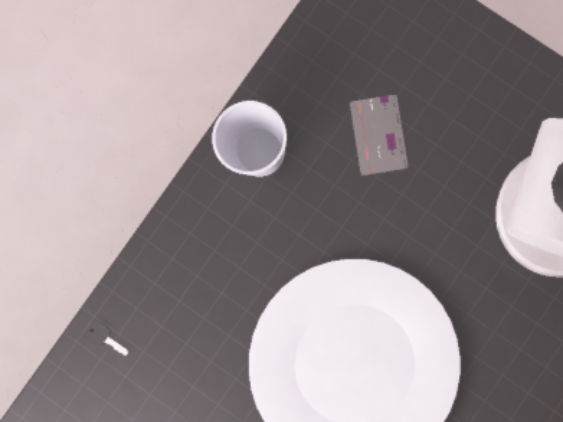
* **the cup at pixel (249,138) depth from viewpoint (centimetres):** 143
* **distance from the key at pixel (102,337) to the point at (269,372) (centimetres):** 19
* **sensor-to-key at pixel (102,337) distance (centimetres):** 142
* **distance from camera to the card at pixel (379,134) (centimetres):** 142
* **the point at (94,244) compared to the point at (301,110), nearer:** point at (301,110)
* **the point at (202,118) rearward offset from the point at (435,118) (centimetres):** 81
* **less depth (the point at (269,372) vs the point at (521,212)):** point at (521,212)
